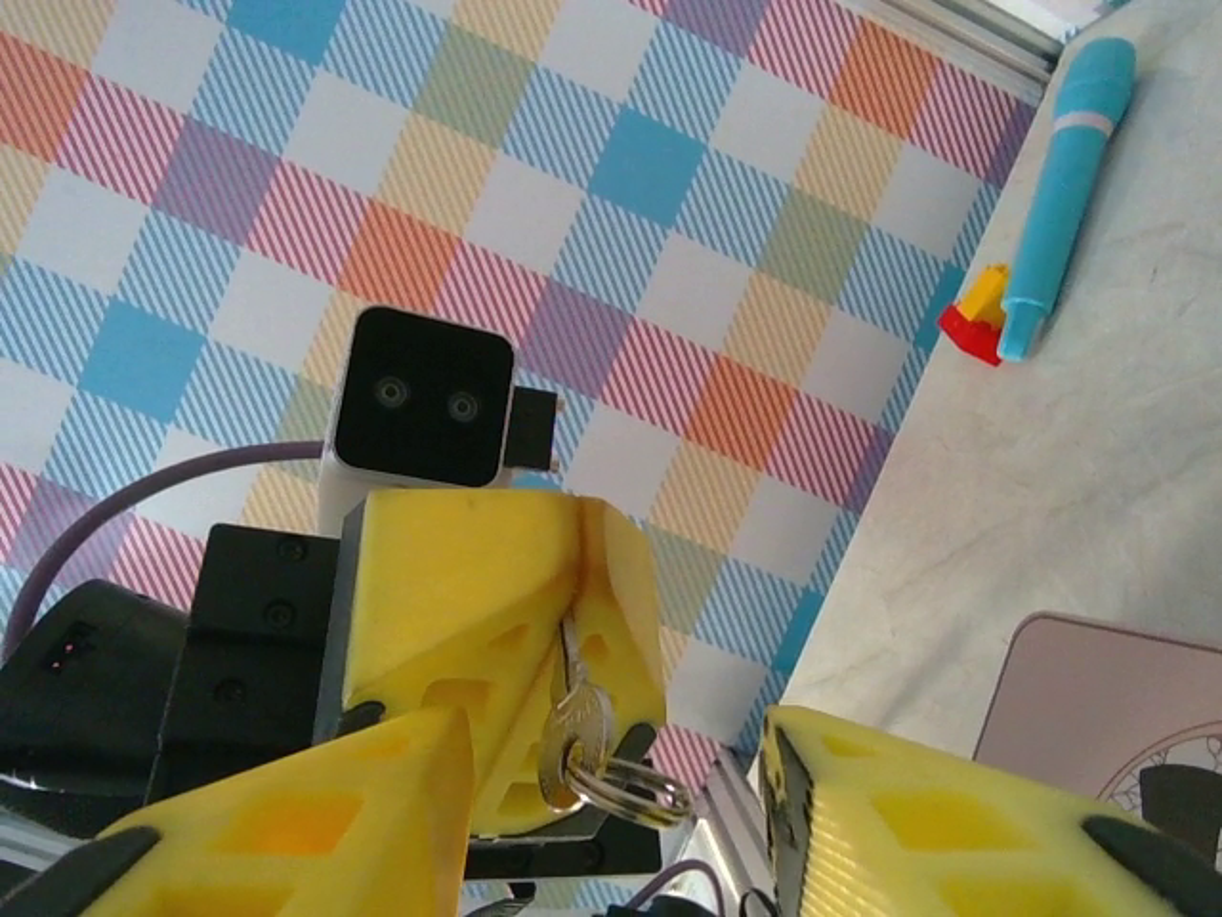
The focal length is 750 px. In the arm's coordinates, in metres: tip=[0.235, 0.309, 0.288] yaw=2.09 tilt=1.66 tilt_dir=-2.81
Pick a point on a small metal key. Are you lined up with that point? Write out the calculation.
Small metal key: pixel (579, 730)
Going straight down, the gripper lands at: (614, 744)
Error right in the image ≈ 0.000 m
Error up in the image ≈ -0.001 m
Image right, in the arm's axes = (cos(yaw), sin(yaw)) = (cos(2.09), sin(2.09)) = (-0.496, 0.868)
Image up, in the arm's axes = (-sin(yaw), cos(yaw)) = (-0.868, -0.496)
Move = error right · image right + error up · image up = 0.000 · (-0.496, 0.868) + (-0.001) · (-0.868, -0.496) = (0.001, 0.000) m
New position = tip + move = (0.235, 0.309) + (0.001, 0.000) = (0.236, 0.309) m
Length of the move = √(0.001² + 0.000²) = 0.001 m
Lined up (within 0.02 m)? 0.001 < 0.02, so yes
